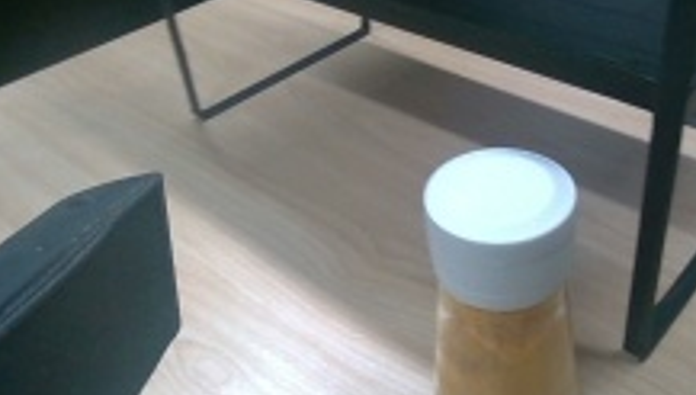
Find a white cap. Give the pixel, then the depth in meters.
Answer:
[501, 303], 0.281 meters

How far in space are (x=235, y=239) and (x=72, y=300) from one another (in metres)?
0.443

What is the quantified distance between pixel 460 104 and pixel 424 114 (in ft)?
0.113

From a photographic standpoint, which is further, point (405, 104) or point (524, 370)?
point (405, 104)

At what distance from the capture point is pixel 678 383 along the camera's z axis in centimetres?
36.5

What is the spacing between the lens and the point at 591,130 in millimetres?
561

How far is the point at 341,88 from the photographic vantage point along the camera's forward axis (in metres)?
0.670

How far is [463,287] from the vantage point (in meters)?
0.285

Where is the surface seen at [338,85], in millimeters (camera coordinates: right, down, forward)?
(-8, -109, 674)

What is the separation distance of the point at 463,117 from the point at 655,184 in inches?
12.30

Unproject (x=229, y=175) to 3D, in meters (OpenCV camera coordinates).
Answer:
(-0.094, -0.019, 0.582)

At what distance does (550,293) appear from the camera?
283 mm

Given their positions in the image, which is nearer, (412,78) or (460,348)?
(460,348)

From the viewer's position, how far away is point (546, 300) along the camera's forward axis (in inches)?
11.20

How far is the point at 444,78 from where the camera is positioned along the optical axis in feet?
2.165

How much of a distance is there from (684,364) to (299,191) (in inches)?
11.89

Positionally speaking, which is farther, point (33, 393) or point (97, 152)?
point (97, 152)

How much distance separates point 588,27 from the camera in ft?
1.075
